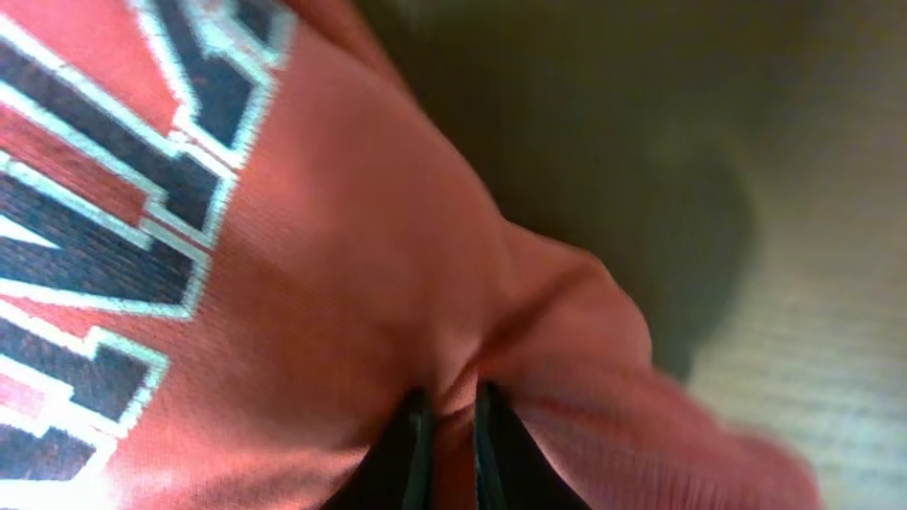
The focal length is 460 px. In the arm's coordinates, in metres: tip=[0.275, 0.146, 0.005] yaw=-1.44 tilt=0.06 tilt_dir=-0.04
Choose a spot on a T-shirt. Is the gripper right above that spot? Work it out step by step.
T-shirt: pixel (272, 269)
Going straight down, the gripper lands at: (448, 421)
Error right in the image ~ -0.034 m
Error up in the image ~ 0.032 m
Image right, in the arm's axes = (cos(yaw), sin(yaw)) = (cos(-1.44), sin(-1.44)) = (0.130, -0.991)
Image up, in the arm's axes = (-sin(yaw), cos(yaw)) = (0.991, 0.130)
Move = error right * image right + error up * image up = -0.034 * (0.130, -0.991) + 0.032 * (0.991, 0.130) = (0.027, 0.038) m
New position = tip + move = (0.275, 0.146) + (0.027, 0.038) = (0.302, 0.184) m
Distance to move = sqrt(0.027**2 + 0.038**2) = 0.047 m
Lined up (within 0.02 m)? 0.047 >= 0.02, so no
